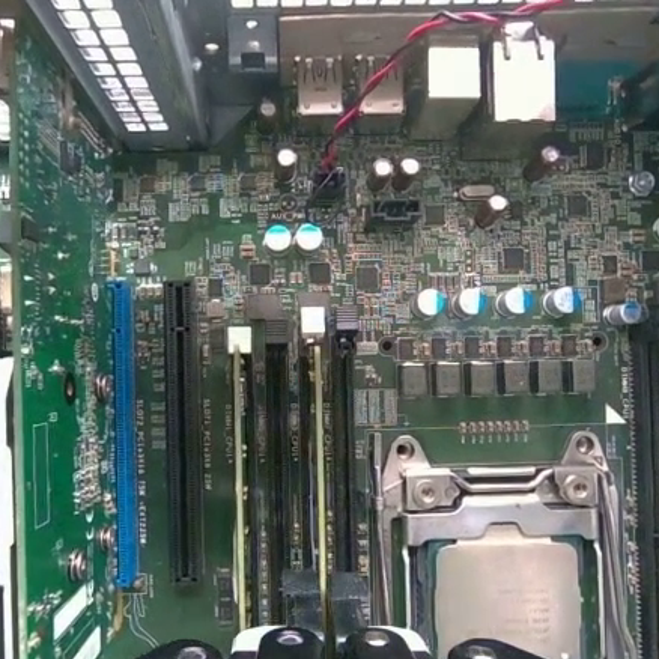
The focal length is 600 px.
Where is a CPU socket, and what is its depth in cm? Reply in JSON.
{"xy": [504, 589], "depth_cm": 17.8}
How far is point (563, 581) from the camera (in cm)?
17.8
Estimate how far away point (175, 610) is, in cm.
18.4
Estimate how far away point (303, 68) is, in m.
0.171
